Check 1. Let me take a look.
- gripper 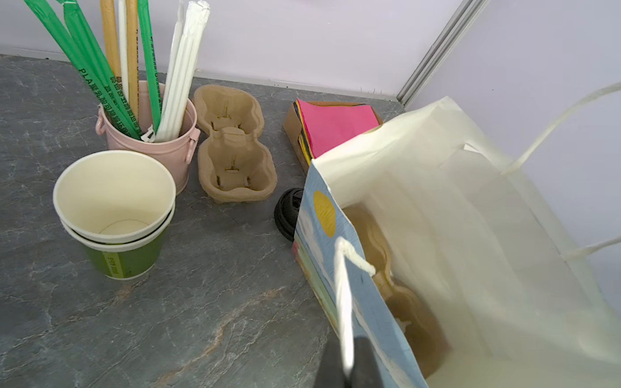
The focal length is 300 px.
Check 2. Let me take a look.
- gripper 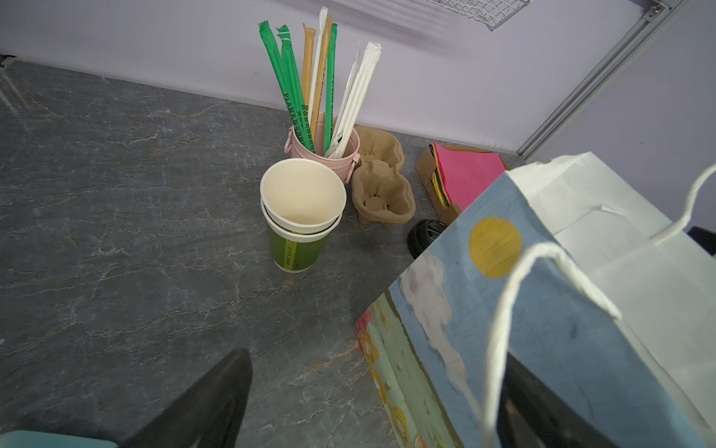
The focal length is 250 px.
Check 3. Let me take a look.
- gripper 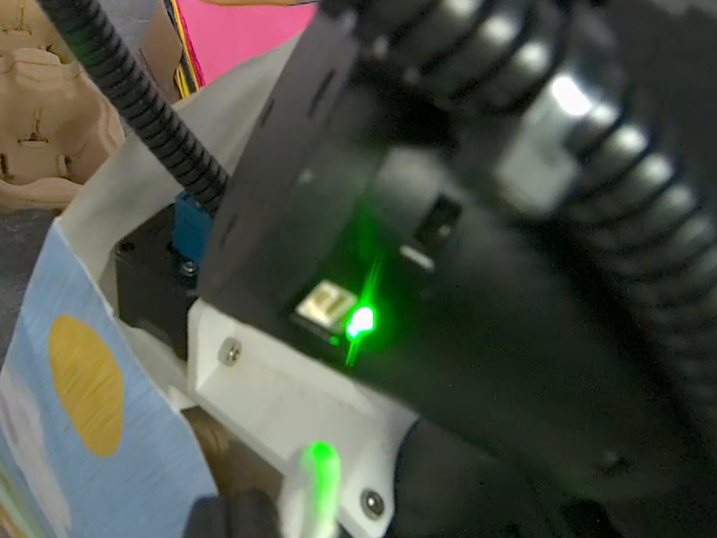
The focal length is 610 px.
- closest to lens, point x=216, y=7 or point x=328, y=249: point x=328, y=249
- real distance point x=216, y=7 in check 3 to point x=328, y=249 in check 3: 52cm
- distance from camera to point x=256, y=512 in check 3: 9cm
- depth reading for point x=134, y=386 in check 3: 14cm
